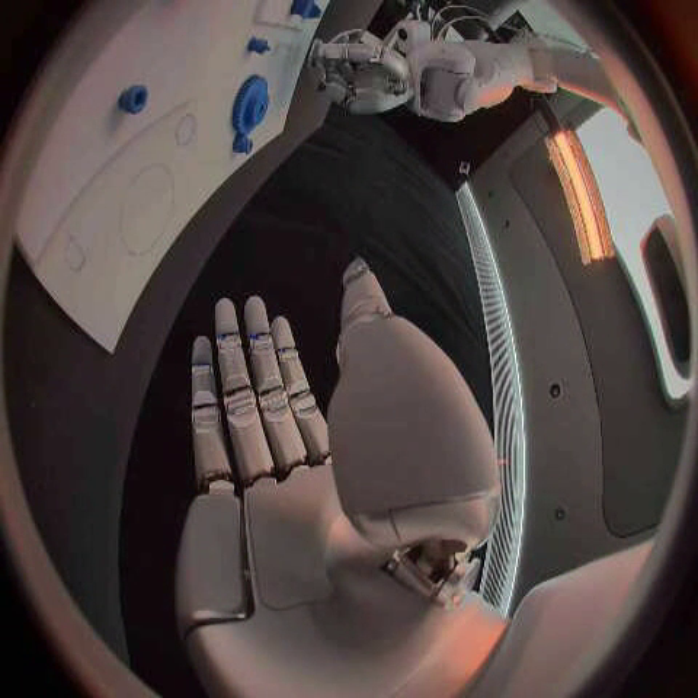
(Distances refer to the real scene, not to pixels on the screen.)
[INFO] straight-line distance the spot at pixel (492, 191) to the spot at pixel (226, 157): 8.6 ft.
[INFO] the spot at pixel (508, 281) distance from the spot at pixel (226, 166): 6.2 ft.
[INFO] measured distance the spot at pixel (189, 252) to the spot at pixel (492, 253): 7.0 ft.
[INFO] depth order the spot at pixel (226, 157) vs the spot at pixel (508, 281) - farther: The spot at pixel (508, 281).
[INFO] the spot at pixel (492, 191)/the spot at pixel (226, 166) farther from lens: The spot at pixel (492, 191).
